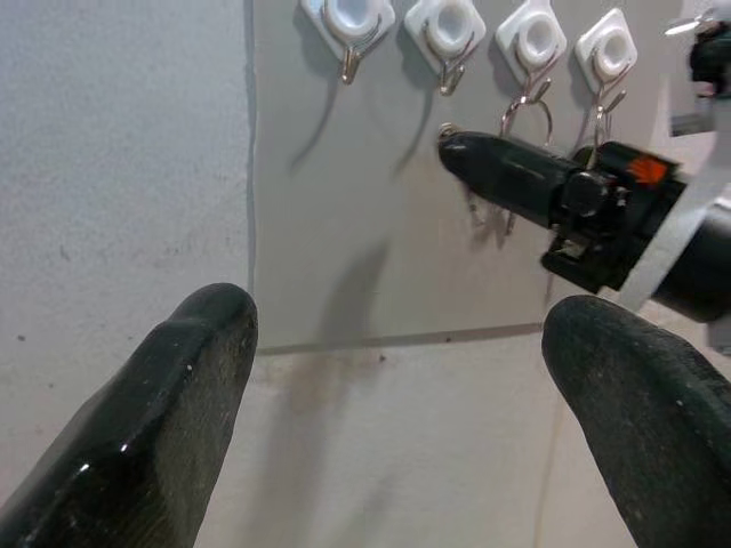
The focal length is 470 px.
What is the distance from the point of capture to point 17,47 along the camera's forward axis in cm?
21.0

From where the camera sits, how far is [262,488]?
329mm

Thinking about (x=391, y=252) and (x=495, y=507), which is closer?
(x=391, y=252)

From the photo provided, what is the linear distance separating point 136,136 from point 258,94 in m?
0.067

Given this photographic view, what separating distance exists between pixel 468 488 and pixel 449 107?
1.021 ft

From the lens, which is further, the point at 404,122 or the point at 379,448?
the point at 379,448

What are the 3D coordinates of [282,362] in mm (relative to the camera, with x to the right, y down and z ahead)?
(-57, 57, 304)

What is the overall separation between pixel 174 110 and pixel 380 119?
0.376 feet

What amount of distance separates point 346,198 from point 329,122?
0.045 metres

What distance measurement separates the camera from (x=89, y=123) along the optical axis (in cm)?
22.8

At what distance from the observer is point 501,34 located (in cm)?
27.9

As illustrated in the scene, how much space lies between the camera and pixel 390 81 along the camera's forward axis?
26.9 cm

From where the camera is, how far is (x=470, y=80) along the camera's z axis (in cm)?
28.5

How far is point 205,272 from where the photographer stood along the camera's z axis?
0.885ft

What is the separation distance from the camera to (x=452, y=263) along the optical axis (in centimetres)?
32.2

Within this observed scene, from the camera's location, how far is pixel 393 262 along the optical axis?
307 millimetres

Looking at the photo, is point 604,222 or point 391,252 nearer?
point 604,222

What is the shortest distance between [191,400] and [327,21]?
0.771 ft

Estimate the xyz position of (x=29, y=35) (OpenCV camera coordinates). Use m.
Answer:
(-0.157, -0.111, 0.210)

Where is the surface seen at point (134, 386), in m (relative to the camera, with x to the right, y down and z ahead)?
(-0.032, 0.015, 0.062)

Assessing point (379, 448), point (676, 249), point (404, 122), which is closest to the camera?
point (676, 249)

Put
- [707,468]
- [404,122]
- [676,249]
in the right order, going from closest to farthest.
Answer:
[707,468] < [676,249] < [404,122]

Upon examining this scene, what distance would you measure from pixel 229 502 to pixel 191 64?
283mm
